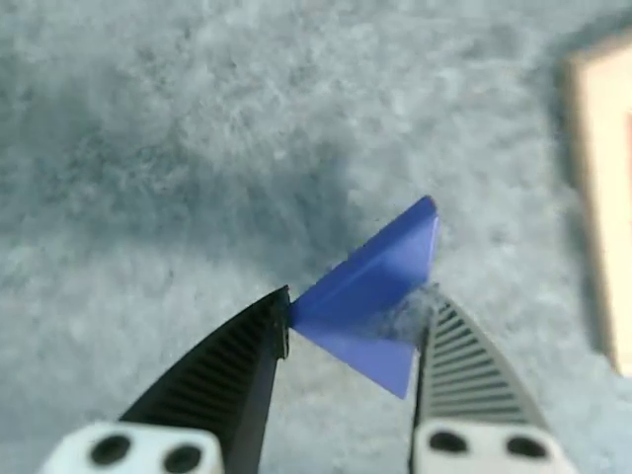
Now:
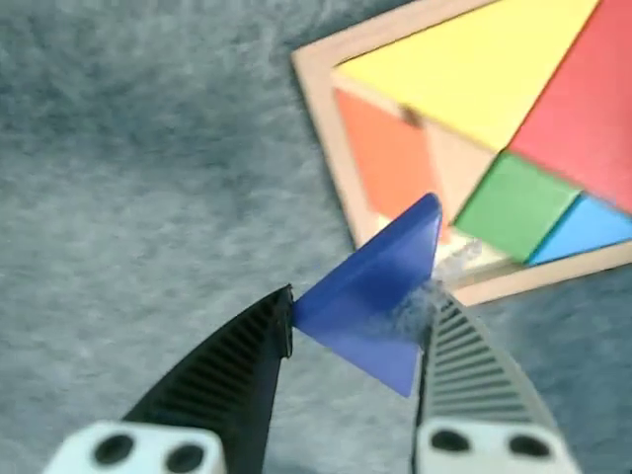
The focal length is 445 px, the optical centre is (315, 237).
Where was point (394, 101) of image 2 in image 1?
out of view
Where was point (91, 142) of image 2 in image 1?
[242, 214]
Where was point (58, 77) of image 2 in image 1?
[193, 135]
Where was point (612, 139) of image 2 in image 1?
out of view
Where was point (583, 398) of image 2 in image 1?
out of view
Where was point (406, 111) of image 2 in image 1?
out of view
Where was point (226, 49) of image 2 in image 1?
[453, 66]
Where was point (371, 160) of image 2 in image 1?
out of view
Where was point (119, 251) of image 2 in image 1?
hidden
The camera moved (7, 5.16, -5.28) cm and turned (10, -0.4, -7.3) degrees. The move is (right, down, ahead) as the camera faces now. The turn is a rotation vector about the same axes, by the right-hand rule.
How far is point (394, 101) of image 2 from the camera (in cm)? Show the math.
Same point in image 1: out of view, so can't triangulate
Depth ≈ 15.9 cm
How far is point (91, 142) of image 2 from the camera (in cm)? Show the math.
Same point in image 1: (242, 214)
Lens distortion: small
Corrected for the turn = (242, 214) rotated by (-10, 0.4, 7.3) degrees = (243, 283)
Shift in x = 243 − 91 = 152 px
Pixels from centre = 243 − 315 = -72 px
Depth = (focal length × move right − pixels from centre × move ahead) / shift = (445 × 7 − (-72) × (-5.28)) / 152 = (3115 − 380.16) / 152 = 2734.84 / 152 = 18.0 cm
